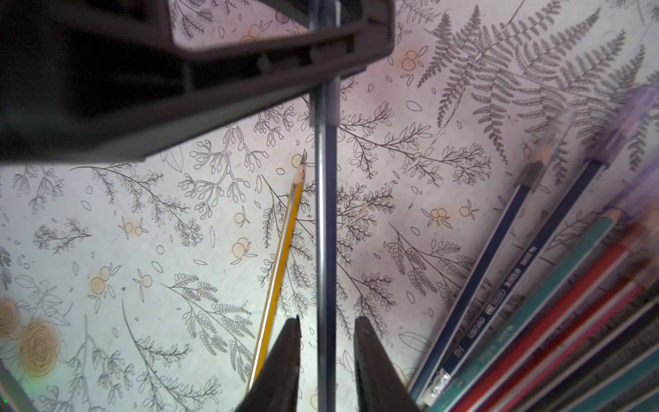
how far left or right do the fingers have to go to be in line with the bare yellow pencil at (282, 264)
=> Left: 2.8 cm.
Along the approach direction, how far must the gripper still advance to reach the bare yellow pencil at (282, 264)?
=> 5.3 cm.
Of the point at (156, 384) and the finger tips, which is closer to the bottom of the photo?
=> The point at (156, 384).
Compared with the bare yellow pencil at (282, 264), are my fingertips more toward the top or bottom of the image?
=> Bottom.
